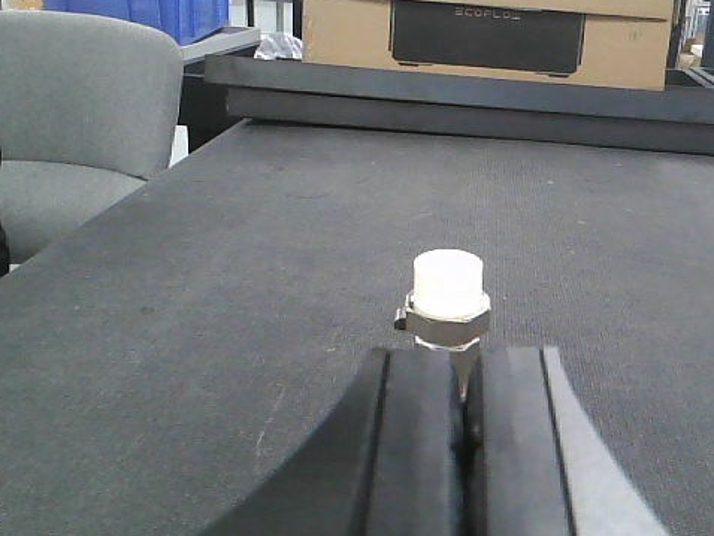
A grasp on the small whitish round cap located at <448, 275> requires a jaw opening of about 1.2 inches.
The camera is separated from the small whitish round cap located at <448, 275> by 13.2 inches.
